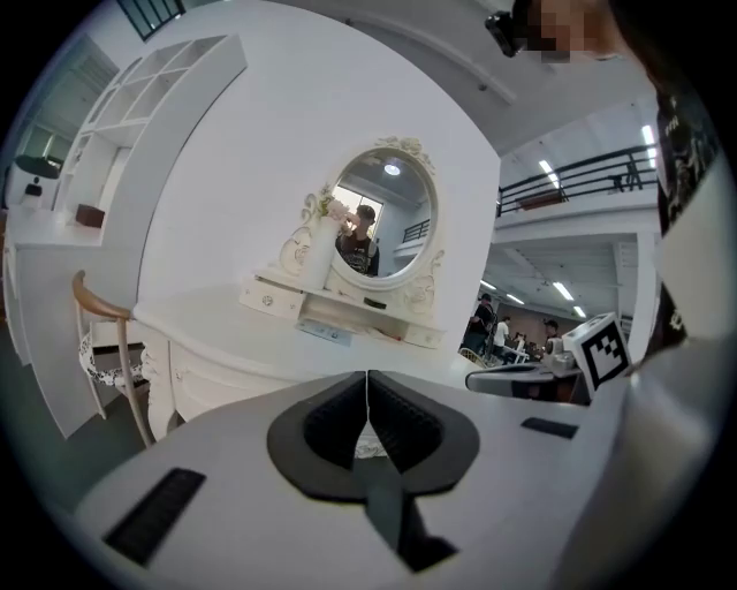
Do you think the surface at (x=265, y=189) or the drawer at (x=266, y=297) is closer to the camera? drawer at (x=266, y=297)
The surface at (x=219, y=225) or the surface at (x=218, y=393), which one's closer? surface at (x=218, y=393)
What's the distance to the surface at (x=453, y=301) from the camera position, in mm? 805
distance from camera to the surface at (x=380, y=357), in mm? 414
How far from the camera would you say the surface at (x=301, y=152) is, in mm? 543
Find the depth of the surface at (x=293, y=240). Measure in mm. 584
